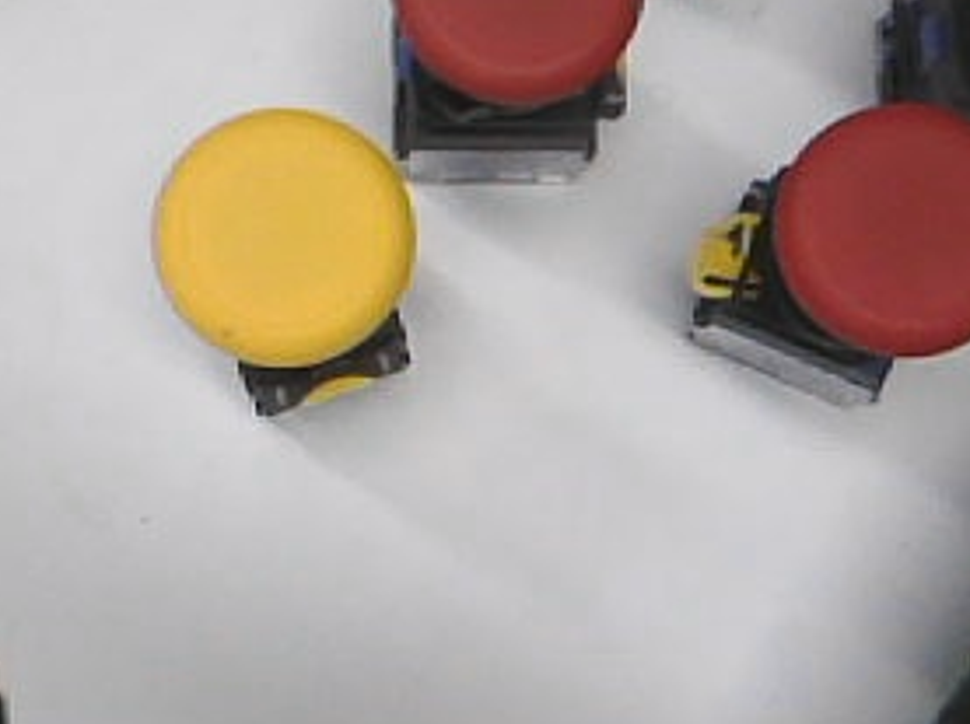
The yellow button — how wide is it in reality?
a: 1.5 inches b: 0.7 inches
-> a
